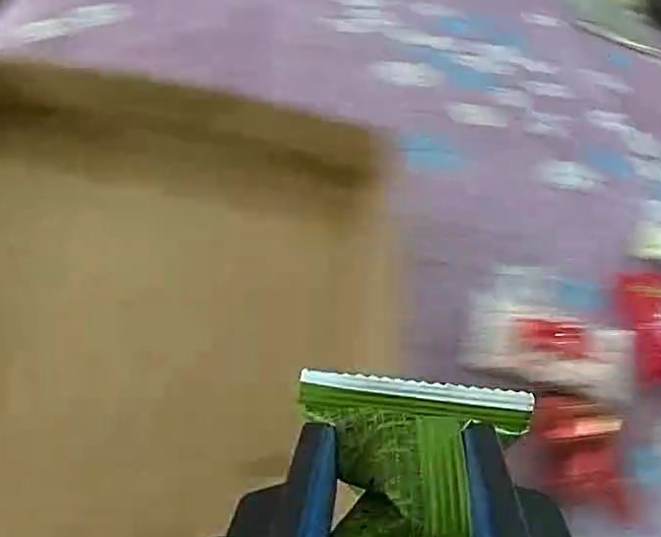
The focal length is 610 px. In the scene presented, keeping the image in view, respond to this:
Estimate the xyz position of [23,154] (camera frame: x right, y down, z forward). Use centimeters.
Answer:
(-14.5, -5.4, 25.5)

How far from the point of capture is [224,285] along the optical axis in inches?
9.56

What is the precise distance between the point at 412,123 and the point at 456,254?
0.291 feet

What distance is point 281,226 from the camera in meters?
0.266

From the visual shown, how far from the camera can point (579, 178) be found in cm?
33.2

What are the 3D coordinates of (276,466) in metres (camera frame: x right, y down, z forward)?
(-0.020, 0.069, 0.206)

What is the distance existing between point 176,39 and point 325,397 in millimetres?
265

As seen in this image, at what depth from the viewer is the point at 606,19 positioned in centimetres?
46.5

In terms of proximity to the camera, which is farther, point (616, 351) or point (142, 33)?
point (142, 33)

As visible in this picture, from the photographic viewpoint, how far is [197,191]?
0.872 ft

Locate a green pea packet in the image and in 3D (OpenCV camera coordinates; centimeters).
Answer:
[411, 500], at (1.7, 4.9, 12.2)

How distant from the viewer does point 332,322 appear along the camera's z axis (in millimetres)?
244

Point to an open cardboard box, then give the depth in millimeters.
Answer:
(56, 352), 209 millimeters

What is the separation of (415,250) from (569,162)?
13.3cm

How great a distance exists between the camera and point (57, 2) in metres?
0.322

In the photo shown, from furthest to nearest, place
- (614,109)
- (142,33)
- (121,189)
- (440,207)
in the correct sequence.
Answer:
1. (614,109)
2. (142,33)
3. (440,207)
4. (121,189)

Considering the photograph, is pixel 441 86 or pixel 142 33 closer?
pixel 142 33

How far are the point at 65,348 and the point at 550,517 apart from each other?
18.4 centimetres

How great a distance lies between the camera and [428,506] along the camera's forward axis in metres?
0.120
